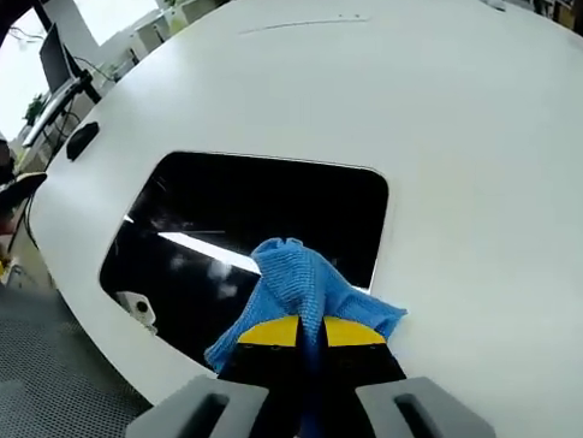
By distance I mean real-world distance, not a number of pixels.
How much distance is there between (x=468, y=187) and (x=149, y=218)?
10.32 inches

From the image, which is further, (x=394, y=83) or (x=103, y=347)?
(x=394, y=83)

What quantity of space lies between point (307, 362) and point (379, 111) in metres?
0.208

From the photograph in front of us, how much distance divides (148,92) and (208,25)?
44.1 centimetres

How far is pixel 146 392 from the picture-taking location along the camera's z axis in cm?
12.9

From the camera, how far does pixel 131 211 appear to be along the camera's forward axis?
0.720 ft

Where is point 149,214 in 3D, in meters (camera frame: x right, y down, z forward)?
(-0.131, -0.002, 0.208)

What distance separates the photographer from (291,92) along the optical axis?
0.833 ft

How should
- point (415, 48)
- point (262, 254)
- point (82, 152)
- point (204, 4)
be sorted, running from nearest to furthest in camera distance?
point (262, 254) < point (415, 48) < point (82, 152) < point (204, 4)

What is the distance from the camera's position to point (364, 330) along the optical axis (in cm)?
9.1

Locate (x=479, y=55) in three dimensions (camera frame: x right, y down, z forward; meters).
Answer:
(0.269, -0.229, 0.230)

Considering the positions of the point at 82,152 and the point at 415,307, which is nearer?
the point at 415,307

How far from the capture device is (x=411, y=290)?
12.8cm

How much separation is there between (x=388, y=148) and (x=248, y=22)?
58.3 cm

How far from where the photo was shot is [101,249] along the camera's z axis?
0.693ft

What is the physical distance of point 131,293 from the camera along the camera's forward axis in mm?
170

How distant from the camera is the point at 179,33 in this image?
2.403ft
